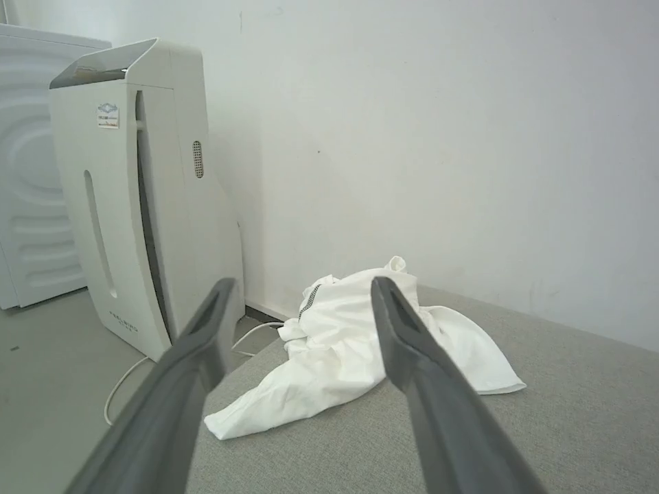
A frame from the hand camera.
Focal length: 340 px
- far object the point at 145,344 vs the point at 551,45: The point at 145,344
- the point at 303,448 depth from viewpoint: 29.2 centimetres
- deeper object, the point at 557,233 vs the point at 407,230: The point at 407,230
- the point at 625,152 observed depth: 51.2 centimetres
